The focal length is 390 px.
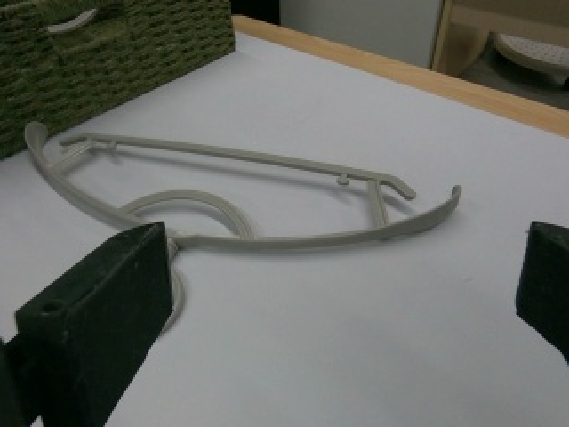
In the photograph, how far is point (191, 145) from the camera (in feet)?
1.229

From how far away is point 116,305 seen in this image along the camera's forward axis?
72 mm

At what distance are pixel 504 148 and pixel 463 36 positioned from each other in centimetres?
138.6

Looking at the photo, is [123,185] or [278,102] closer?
[123,185]

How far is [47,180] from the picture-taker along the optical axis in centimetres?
37.3

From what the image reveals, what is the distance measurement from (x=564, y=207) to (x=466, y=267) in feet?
0.373

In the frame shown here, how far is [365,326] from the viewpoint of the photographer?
24.4cm

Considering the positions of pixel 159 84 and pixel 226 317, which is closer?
pixel 226 317

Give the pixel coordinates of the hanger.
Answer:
[288,241]

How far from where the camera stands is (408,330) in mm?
240

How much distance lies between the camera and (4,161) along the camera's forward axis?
0.398m

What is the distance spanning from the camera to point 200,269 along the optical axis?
28.6cm

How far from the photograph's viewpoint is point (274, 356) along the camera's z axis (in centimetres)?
23.5

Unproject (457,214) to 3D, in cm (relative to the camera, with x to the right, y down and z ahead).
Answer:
(14.1, 0.1, 30.6)

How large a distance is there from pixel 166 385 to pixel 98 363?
18.2 cm

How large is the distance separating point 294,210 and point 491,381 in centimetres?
18.3

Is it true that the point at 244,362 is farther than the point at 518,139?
No

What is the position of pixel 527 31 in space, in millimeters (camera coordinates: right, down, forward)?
(778, -585, 1183)
